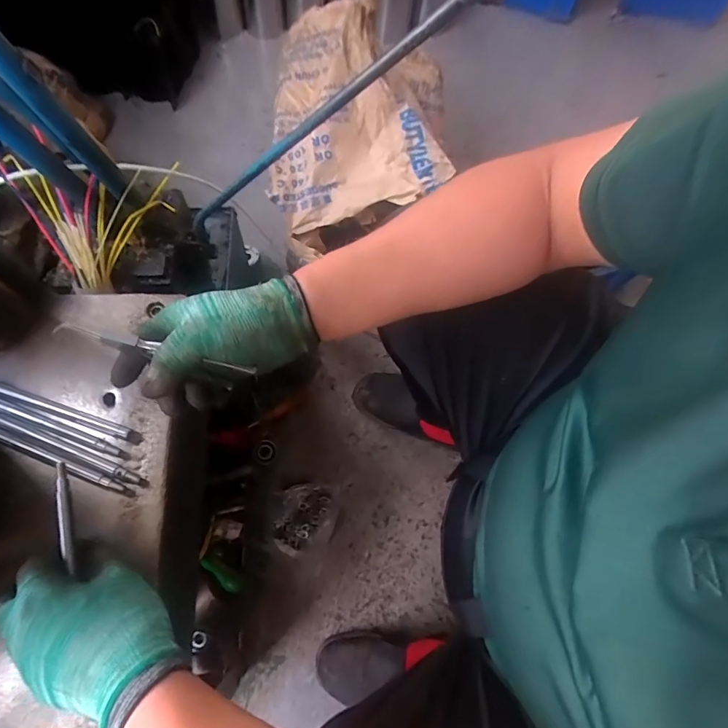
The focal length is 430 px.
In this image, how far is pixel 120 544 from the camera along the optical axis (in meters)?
0.348

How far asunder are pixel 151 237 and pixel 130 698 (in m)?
0.522

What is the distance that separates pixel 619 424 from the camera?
27.5cm

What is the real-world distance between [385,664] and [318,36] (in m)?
1.109

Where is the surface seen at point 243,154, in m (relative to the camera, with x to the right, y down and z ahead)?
(-0.311, -0.527, 1.103)

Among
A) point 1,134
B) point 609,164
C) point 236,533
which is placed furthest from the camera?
point 236,533

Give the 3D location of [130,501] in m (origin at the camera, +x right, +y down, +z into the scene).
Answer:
(-0.210, 0.124, 0.369)

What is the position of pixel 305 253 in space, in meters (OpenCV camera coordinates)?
(-0.116, -0.211, 0.842)

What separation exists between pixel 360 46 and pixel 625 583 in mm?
912

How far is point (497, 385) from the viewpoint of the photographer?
47.5 centimetres

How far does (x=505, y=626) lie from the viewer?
343 millimetres

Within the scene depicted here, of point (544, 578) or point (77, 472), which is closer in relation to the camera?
point (544, 578)

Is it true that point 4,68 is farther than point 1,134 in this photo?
No

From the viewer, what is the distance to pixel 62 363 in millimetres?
412

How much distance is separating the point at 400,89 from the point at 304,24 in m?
0.222

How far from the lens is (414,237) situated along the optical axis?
35.8cm

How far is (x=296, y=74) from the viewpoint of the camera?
0.849m

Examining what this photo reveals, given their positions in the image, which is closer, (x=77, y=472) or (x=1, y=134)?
(x=77, y=472)

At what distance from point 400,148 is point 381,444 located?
55.4cm

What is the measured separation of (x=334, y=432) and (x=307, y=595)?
0.967ft

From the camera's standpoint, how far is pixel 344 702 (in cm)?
65.3

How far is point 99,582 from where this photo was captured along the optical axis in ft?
0.951

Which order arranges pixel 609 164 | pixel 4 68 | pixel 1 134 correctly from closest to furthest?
pixel 609 164 < pixel 4 68 < pixel 1 134
